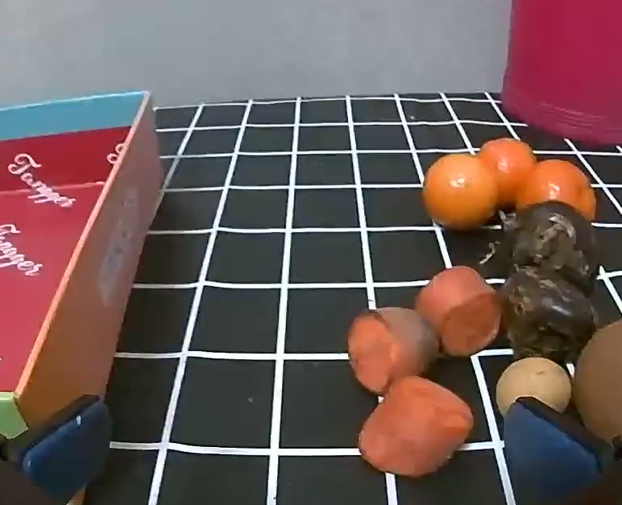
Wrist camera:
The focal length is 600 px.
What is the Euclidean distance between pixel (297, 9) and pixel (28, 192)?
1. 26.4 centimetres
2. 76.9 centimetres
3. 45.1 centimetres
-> 1.
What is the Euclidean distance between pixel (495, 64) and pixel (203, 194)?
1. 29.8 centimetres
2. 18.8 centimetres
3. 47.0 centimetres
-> 1.
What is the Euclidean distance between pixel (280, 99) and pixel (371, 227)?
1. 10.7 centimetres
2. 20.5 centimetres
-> 2.
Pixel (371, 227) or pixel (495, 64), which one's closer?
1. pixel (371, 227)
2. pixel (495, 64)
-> 1.
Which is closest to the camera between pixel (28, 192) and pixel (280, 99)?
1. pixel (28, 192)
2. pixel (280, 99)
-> 1.
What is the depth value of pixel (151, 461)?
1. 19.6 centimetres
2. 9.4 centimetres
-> 1.
